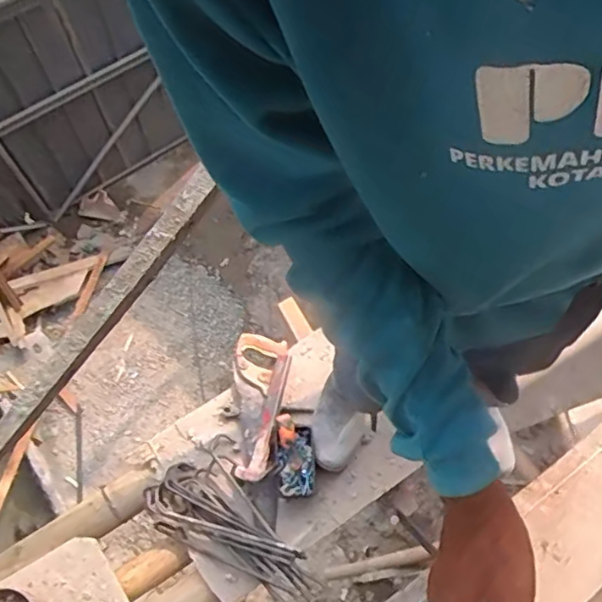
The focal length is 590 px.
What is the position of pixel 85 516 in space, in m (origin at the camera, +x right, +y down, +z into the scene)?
(-0.436, 0.435, 1.157)

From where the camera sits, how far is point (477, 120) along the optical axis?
0.246 meters

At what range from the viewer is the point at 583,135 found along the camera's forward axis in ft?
0.803

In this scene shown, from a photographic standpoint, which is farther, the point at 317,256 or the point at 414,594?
the point at 414,594

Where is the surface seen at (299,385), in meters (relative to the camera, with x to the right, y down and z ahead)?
(-0.004, 0.185, 1.279)

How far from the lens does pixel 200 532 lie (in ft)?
3.713

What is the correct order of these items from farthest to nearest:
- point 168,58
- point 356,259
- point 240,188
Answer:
1. point 356,259
2. point 240,188
3. point 168,58

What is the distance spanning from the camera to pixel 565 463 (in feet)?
1.852

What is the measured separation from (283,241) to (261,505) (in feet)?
2.981

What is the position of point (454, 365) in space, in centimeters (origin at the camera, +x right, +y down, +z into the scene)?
(10.2, 4.3, 39.7)

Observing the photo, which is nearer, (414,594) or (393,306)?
(393,306)

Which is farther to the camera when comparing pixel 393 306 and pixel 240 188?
pixel 393 306

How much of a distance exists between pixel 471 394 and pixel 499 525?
0.085 meters

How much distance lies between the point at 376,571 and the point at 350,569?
0.127 metres

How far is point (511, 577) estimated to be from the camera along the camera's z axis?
37.2 centimetres

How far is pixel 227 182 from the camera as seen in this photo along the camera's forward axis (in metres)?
0.329

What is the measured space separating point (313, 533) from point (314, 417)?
0.228m

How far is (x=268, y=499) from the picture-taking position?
1.168 m

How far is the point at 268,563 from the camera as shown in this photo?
1.128 m

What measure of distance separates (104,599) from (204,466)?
0.309 meters

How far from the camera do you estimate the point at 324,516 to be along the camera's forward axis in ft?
3.847

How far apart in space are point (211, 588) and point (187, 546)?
0.310 ft

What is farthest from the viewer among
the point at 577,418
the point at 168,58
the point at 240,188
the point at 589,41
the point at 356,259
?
the point at 577,418
